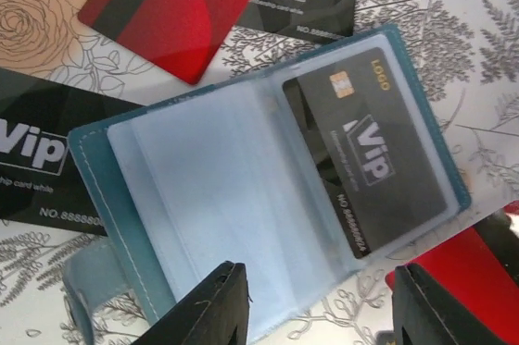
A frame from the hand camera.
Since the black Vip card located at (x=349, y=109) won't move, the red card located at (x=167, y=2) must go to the right in the image to meet it.
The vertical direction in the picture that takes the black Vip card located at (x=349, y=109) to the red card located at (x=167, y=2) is up.
